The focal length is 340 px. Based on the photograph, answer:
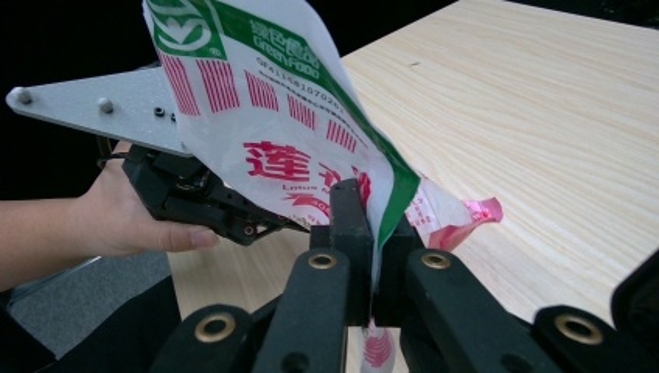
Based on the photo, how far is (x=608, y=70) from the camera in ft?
1.198

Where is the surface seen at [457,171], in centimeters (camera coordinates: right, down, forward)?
(12.1, -1.4, 31.7)

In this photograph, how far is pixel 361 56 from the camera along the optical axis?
0.518m

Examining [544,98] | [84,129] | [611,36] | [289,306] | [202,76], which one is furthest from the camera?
[611,36]

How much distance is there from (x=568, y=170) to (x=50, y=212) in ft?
1.363

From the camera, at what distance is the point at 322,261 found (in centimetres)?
7.4

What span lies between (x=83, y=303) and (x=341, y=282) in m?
1.378

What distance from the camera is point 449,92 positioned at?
1.325ft

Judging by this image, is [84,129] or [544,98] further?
[544,98]

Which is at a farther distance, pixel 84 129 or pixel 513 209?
pixel 513 209

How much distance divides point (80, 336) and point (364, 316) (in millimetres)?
1292

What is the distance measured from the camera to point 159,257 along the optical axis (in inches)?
46.38

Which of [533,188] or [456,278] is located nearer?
[456,278]

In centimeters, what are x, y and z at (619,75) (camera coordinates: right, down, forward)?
(30.8, -11.8, 35.6)

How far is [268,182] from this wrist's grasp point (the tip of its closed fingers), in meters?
0.041

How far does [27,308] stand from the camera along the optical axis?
1.148 m

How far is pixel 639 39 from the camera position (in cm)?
39.0

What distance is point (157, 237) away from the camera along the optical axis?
0.205 m

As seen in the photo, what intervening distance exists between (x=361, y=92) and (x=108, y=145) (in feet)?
1.044

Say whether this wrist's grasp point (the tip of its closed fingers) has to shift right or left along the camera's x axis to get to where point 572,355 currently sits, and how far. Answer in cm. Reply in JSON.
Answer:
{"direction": "right", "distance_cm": 2.8}

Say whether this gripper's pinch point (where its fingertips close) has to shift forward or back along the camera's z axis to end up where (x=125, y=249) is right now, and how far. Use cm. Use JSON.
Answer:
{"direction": "forward", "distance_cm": 10.8}

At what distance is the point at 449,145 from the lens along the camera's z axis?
1.125 ft

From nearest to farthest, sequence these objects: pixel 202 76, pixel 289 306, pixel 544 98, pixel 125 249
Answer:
pixel 289 306, pixel 202 76, pixel 125 249, pixel 544 98

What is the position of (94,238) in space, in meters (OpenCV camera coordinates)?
(-0.160, 0.036, 0.228)

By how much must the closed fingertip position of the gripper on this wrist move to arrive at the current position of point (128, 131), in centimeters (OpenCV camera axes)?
(-9.4, -3.0, 2.9)

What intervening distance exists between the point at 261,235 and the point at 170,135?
9.4 cm

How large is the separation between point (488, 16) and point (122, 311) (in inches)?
26.72
